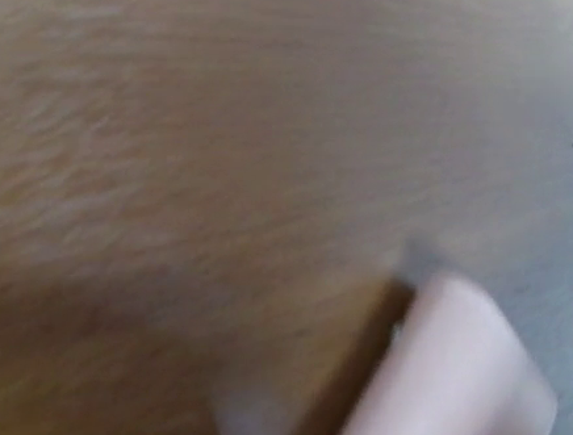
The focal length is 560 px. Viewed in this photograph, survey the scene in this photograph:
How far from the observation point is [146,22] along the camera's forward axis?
0.316ft

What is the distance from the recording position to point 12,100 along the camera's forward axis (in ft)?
0.271

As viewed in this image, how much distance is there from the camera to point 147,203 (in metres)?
0.094

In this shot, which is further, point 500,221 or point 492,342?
point 500,221

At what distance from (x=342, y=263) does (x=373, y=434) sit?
0.036 m

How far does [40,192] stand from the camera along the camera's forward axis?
8.4cm

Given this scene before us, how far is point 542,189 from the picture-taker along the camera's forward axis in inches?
6.36

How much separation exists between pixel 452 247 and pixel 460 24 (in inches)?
2.52

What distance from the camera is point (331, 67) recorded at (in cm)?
11.8

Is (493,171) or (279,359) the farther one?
(493,171)

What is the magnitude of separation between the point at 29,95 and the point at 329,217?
0.207 ft

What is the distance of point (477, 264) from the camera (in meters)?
0.140

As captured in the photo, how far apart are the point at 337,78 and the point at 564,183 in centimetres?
10.0

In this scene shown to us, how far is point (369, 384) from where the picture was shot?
0.112m

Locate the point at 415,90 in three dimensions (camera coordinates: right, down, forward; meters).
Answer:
(0.032, -0.032, 0.133)

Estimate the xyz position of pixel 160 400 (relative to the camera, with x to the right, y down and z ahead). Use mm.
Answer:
(-22, 32, 93)

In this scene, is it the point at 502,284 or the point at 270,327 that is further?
the point at 502,284
